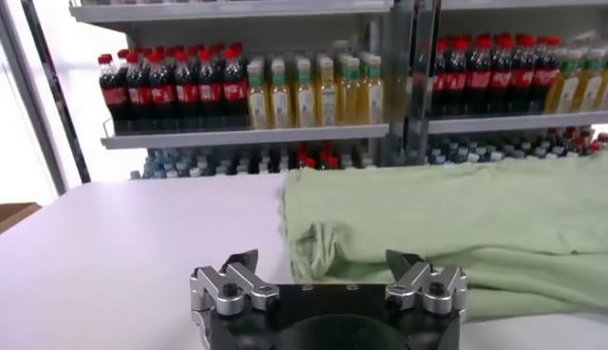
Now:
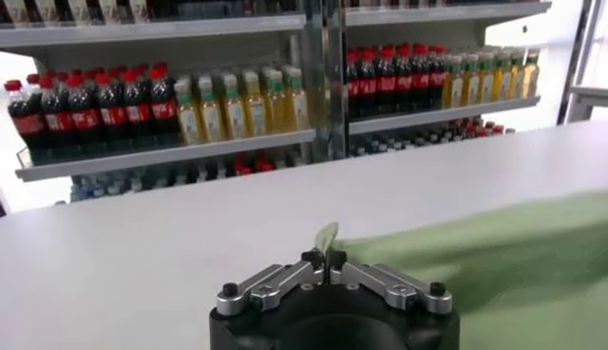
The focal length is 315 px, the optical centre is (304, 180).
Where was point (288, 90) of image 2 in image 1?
[364, 79]
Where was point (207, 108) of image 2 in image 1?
[277, 93]
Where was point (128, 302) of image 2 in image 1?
[167, 310]
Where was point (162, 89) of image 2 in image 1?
[235, 70]
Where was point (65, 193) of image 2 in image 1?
[140, 163]
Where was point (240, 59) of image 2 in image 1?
[316, 43]
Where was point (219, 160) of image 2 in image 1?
[283, 147]
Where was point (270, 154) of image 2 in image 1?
[336, 146]
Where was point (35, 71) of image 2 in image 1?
[126, 47]
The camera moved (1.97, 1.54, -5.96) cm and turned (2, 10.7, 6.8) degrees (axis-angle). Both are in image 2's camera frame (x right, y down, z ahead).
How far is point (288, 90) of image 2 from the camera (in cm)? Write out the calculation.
In image 1: (364, 79)
Lens distortion: small
Corrected for the turn = (364, 79) rotated by (-2, -10.7, -6.8) degrees = (293, 90)
Shift in x = 293 - 288 = 5 px, too small to triangulate
Depth by eye ≈ 105.9 cm
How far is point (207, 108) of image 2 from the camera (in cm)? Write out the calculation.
In image 1: (277, 93)
Lens distortion: small
Corrected for the turn = (277, 93) rotated by (-2, -10.7, -6.8) degrees = (207, 109)
Shift in y = 109 - 108 = 1 px, too small to triangulate
Depth by eye ≈ 98.5 cm
